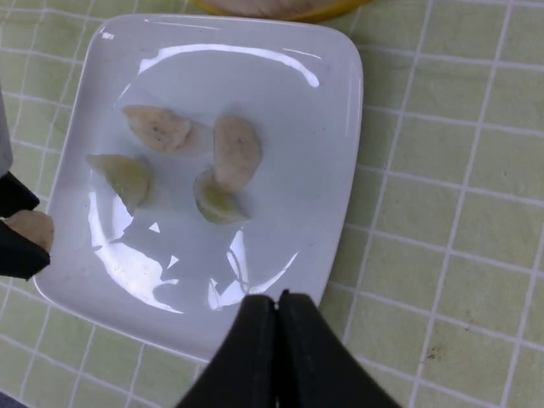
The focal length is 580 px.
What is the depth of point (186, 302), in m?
0.41
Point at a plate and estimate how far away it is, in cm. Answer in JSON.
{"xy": [321, 106], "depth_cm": 39.4}
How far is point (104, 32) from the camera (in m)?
0.46
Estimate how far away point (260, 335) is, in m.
0.10
